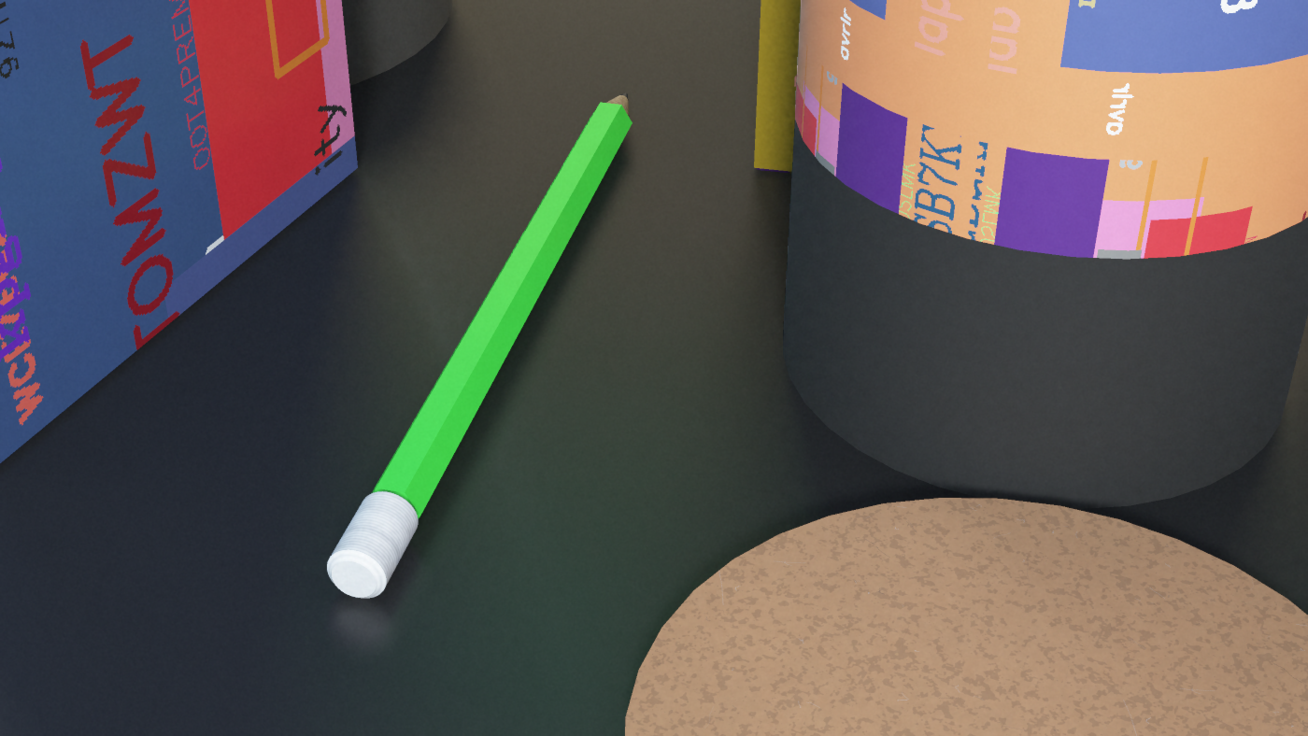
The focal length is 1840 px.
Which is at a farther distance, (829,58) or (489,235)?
(489,235)

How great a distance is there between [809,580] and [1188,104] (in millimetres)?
74

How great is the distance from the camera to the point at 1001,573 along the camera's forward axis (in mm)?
234

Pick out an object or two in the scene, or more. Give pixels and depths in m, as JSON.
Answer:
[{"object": "pencil", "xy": [473, 366], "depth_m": 0.265}]

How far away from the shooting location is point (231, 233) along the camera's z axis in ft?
0.97

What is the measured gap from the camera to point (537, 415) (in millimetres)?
269

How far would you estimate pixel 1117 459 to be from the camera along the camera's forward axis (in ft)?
0.81

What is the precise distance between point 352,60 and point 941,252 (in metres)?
0.16

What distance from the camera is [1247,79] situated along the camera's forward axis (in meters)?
0.22

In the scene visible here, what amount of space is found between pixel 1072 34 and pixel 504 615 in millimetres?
99

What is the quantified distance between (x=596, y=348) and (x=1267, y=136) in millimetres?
105

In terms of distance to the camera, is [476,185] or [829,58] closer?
[829,58]

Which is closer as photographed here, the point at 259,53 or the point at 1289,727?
the point at 1289,727

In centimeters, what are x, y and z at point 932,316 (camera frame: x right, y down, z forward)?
(3.7, -0.7, 24.2)

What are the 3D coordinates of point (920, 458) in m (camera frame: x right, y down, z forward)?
(0.037, 0.012, 0.255)

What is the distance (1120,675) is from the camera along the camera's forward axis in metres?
0.22

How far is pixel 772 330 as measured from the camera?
287 millimetres

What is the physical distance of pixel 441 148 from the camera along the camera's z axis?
33.5 cm
